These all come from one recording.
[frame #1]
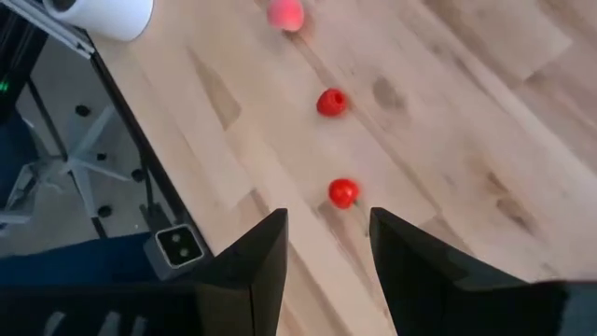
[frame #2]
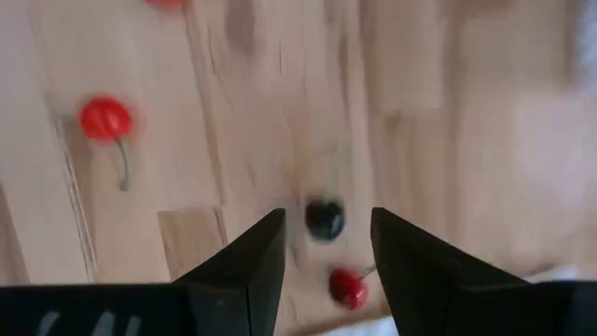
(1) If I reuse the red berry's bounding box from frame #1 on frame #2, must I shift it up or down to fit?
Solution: down
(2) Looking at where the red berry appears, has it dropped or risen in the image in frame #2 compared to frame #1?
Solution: dropped
